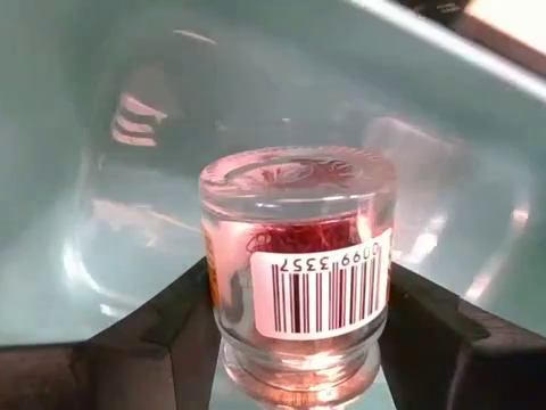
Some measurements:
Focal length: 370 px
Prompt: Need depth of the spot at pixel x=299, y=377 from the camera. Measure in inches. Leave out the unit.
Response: 3.0

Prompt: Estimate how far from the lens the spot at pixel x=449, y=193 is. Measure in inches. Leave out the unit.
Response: 6.0

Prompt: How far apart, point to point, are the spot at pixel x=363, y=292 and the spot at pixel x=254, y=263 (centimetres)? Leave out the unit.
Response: 2.3

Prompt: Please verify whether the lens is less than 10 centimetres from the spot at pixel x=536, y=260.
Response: no

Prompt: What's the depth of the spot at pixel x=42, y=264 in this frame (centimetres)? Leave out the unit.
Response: 13.9

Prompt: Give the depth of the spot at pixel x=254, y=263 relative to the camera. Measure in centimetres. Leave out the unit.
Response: 7.1

